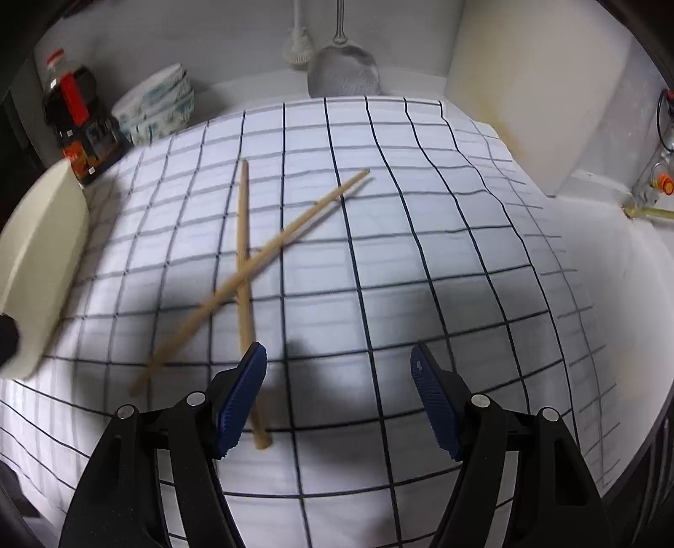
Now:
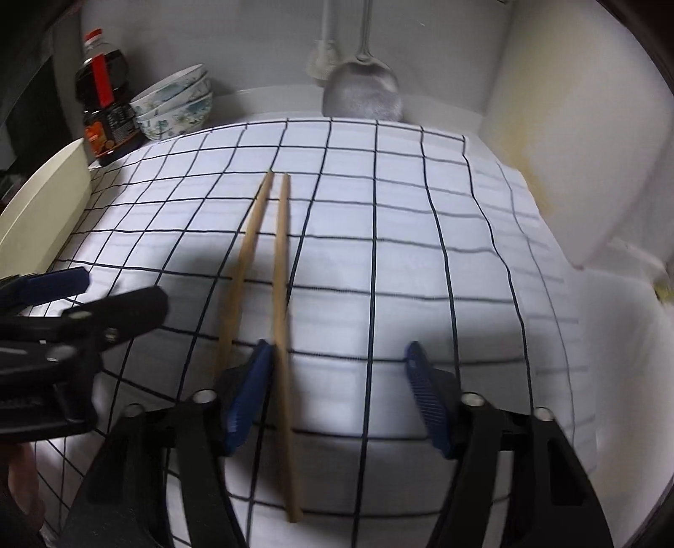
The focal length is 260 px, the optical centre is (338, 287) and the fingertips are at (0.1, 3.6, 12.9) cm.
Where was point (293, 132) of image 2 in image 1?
[291, 116]
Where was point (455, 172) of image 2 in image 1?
[440, 133]
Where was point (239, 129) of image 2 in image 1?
[238, 120]
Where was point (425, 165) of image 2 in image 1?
[414, 130]
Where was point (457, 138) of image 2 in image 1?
[435, 103]
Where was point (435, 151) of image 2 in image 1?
[419, 117]
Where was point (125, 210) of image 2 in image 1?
[140, 215]
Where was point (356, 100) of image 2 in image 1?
[338, 79]
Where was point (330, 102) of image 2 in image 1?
[316, 84]
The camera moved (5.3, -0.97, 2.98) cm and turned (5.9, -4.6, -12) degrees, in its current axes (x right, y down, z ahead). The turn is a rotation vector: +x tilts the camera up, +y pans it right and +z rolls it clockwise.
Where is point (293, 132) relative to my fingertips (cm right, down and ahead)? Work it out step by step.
Same point in image 1: (291, 116)
Lens distortion: too large to triangulate
Depth ≈ 22.9 cm
Right of the camera ≈ -4.6 cm
Down from the camera ≈ -15.8 cm
From the fingertips = (right, down, depth) - fingertips = (-4.6, -15.8, 22.9) - (0.1, 3.6, 12.9) = (-4.7, -19.4, 10.0) cm
Would closing now pinch that exact spot? no
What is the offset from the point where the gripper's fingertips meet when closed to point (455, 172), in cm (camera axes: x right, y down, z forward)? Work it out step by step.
Same point in image 1: (440, 133)
Lens distortion: too large to triangulate
Depth ≈ 21.4 cm
Right of the camera ≈ 11.2 cm
Down from the camera ≈ -11.1 cm
From the fingertips = (right, down, depth) - fingertips = (11.2, -11.1, 21.4) - (0.1, 3.6, 12.9) = (11.1, -14.7, 8.5) cm
Would closing now pinch that exact spot? no
